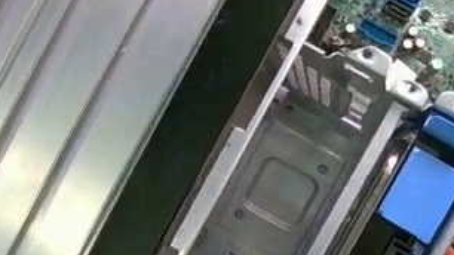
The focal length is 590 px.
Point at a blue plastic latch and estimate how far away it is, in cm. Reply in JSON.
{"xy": [419, 199], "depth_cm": 19.7}
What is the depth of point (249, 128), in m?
0.188
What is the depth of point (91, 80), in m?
0.356
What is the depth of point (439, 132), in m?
0.190
